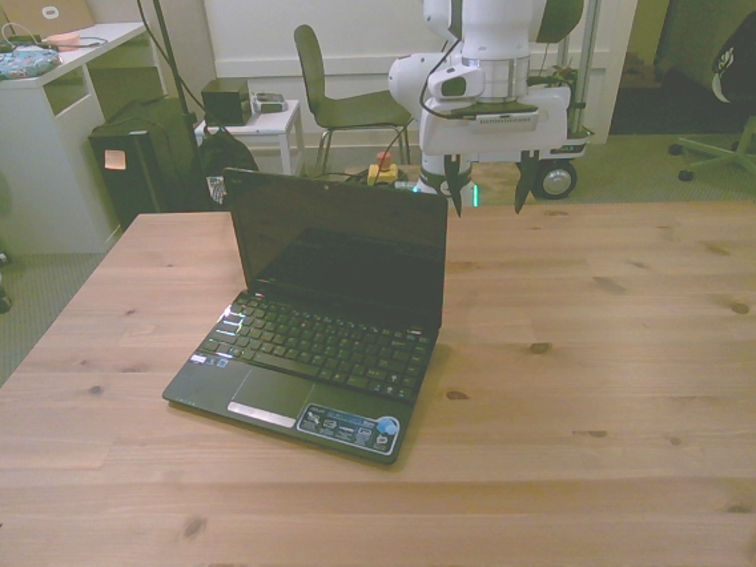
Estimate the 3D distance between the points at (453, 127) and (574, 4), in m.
0.220
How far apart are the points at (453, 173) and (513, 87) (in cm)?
14.2
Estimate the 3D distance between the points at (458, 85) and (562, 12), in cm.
17.5
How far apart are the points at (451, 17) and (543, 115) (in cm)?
17.5
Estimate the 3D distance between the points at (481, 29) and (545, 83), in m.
0.119
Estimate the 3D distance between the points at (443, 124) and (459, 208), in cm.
12.8
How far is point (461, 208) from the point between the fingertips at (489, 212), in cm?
4.7
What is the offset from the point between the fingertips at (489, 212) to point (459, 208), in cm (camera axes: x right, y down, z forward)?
-4.6, -0.5, -1.5
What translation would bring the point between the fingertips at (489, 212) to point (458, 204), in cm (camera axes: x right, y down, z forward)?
-4.8, -1.0, -1.8
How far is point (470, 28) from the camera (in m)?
0.633
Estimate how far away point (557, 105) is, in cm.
67.7
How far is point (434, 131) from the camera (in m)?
0.694
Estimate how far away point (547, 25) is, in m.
0.689
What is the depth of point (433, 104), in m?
0.672
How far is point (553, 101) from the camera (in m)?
0.675
